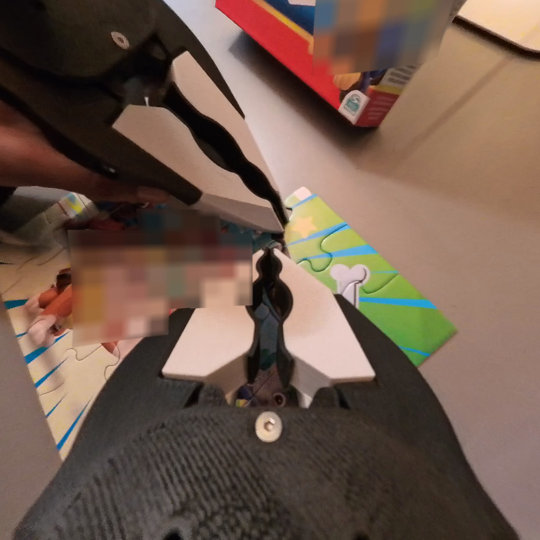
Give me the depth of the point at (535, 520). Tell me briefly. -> 0.105m or so.
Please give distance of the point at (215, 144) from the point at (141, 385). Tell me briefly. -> My estimate is 0.123m.
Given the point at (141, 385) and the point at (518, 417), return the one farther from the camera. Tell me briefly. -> the point at (518, 417)
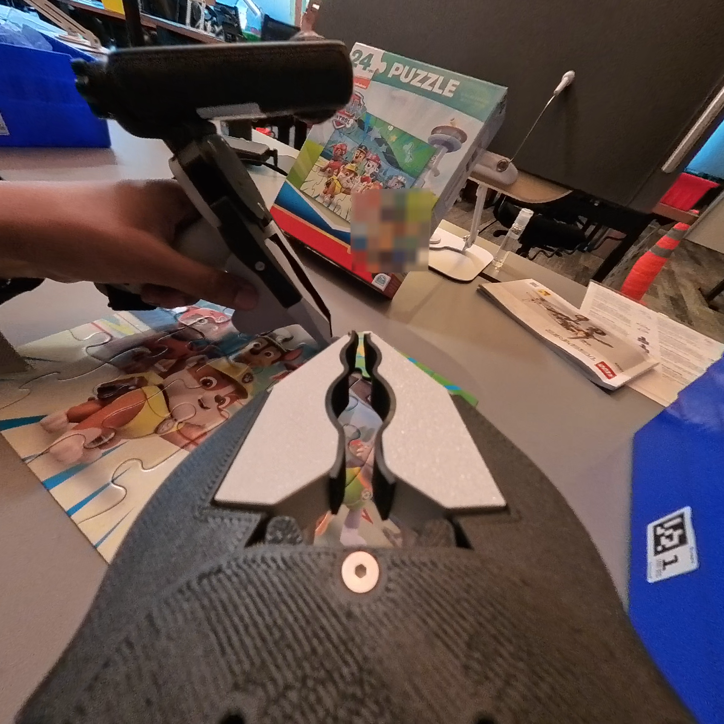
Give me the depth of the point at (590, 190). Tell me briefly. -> 0.298m or so.
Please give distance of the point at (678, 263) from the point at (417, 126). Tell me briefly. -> My estimate is 5.585m.
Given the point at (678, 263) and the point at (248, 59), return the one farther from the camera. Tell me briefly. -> the point at (678, 263)
